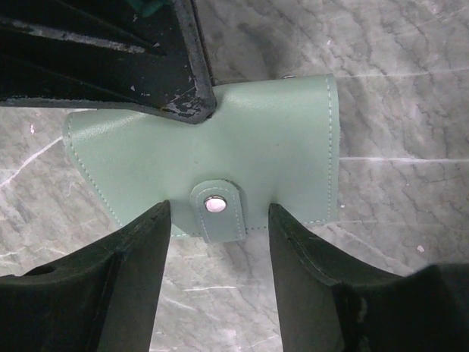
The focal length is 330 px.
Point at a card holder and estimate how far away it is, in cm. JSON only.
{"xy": [267, 147], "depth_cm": 13.1}
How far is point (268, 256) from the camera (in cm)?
18.3
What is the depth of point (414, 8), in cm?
13.7
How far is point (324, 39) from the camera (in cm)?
14.4
